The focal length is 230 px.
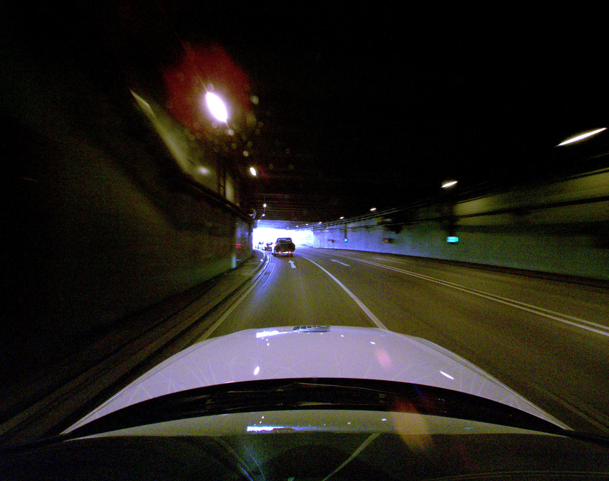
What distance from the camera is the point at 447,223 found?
1500 cm

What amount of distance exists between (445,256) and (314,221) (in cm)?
2636

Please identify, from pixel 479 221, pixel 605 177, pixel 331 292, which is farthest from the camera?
pixel 479 221

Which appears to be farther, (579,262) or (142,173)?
(579,262)

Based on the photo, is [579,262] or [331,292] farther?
[579,262]

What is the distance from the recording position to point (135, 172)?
4.63m

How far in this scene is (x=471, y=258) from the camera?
1301 centimetres

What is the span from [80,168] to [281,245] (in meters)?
16.9

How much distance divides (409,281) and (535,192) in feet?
23.4

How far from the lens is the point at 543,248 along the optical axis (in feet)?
30.4

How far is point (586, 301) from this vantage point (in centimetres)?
510

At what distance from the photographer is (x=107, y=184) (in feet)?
13.0

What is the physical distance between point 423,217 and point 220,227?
48.7ft

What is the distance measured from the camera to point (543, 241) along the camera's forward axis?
9.25 metres

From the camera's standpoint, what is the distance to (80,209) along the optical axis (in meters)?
3.48

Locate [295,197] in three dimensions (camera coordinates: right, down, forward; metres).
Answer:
(-1.08, -3.36, 18.45)

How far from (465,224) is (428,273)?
617cm

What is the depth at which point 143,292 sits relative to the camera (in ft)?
15.9

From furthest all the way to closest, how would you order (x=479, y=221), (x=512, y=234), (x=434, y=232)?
(x=434, y=232) → (x=479, y=221) → (x=512, y=234)

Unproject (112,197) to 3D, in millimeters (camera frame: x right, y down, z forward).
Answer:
(-3502, -736, 4070)

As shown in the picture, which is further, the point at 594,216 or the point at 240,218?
the point at 240,218

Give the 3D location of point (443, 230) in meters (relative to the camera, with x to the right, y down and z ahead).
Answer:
(9.05, -0.59, 15.35)

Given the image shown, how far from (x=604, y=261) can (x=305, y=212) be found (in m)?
24.5
